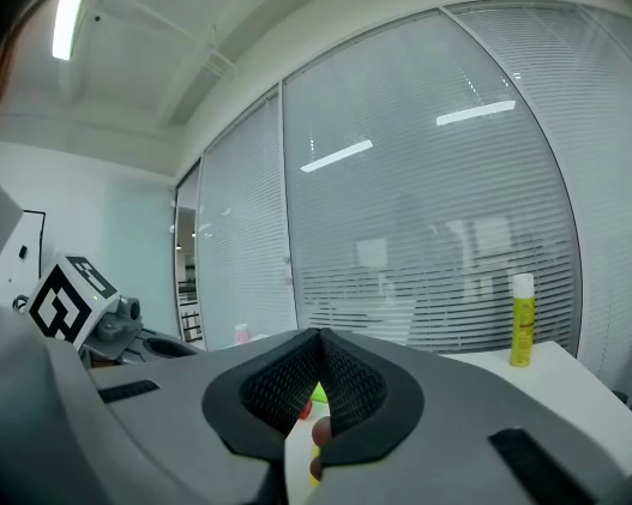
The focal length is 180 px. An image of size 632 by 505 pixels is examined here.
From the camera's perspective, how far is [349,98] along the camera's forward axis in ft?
2.14

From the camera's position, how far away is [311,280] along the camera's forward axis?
765mm

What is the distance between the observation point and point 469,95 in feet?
1.25

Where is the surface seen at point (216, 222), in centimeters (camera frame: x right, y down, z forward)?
(-73.4, -21.1, 123.7)

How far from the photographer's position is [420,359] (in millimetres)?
66

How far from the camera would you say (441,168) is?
477 millimetres

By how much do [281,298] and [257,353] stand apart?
2.655 ft

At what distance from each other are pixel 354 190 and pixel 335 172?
0.406 feet

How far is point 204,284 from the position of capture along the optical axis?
1340 millimetres

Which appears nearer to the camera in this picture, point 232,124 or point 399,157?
point 399,157

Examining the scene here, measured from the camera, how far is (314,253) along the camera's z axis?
2.476 ft

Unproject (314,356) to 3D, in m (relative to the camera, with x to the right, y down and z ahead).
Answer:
(-0.001, 0.062, 0.100)

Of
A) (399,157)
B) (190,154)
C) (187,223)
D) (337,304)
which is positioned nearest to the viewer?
(399,157)

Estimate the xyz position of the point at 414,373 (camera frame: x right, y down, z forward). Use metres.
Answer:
(0.036, 0.046, 0.057)

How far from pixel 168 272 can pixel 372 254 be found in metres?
2.37

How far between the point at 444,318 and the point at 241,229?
1079 millimetres

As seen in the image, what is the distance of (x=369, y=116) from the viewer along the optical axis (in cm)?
60.5

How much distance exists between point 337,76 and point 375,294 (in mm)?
1059

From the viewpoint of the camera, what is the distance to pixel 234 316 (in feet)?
3.59

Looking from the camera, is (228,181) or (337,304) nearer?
(337,304)

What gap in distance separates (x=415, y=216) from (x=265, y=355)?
59.7 cm

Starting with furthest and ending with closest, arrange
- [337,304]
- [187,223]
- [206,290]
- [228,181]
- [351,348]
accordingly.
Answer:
[187,223] > [206,290] > [228,181] > [337,304] > [351,348]

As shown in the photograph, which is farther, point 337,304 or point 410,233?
point 337,304
